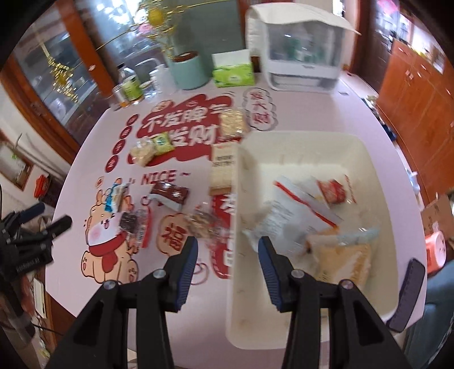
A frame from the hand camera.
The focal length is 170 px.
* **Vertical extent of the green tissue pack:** 99 mm
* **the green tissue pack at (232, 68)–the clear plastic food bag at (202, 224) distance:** 499 mm
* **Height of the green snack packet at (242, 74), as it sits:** 68 mm
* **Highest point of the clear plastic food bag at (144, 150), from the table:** 33 mm
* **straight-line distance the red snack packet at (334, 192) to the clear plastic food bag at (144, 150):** 423 mm
